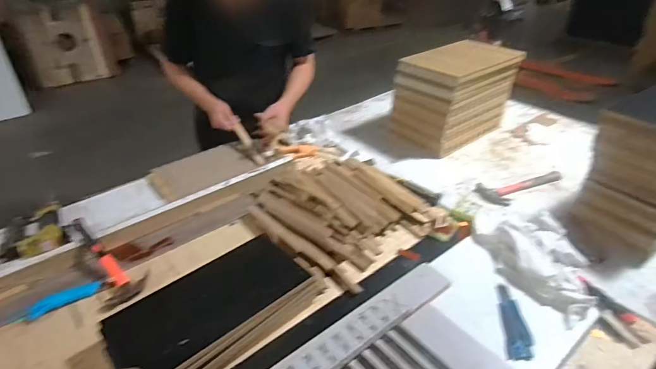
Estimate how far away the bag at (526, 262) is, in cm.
87.6
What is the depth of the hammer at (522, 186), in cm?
118.4
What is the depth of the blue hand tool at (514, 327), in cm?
77.3
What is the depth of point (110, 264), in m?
0.889
